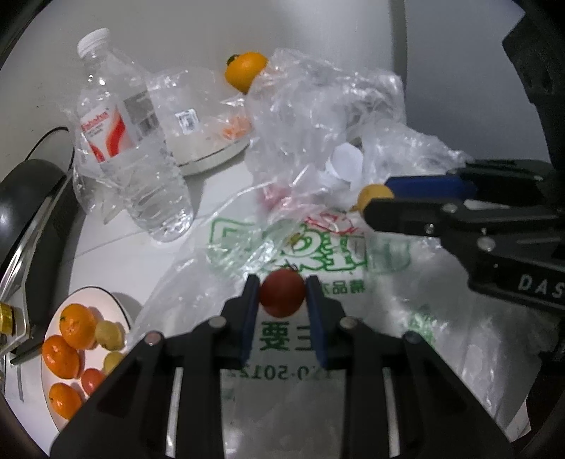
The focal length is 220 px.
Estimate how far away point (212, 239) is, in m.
0.163
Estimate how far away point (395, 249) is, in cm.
16.2
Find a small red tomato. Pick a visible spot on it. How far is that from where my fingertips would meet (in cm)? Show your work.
Where the fingertips would meet: at (280, 284), depth ≈ 13.1 cm
Small red tomato: at (283, 295), depth ≈ 10.9 cm
Forward = object depth - fingertip depth = 10.9 - 13.1 = -2.2 cm
Right of the fingertips ≈ 0.1 cm
Down from the fingertips ≈ 0.0 cm
Straight-line distance = √(forward² + right² + down²) = √((-2.2)² + 0.1² + 0.0²) = 2.2 cm
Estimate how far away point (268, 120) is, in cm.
15.8
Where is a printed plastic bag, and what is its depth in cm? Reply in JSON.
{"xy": [318, 268], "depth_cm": 16.6}
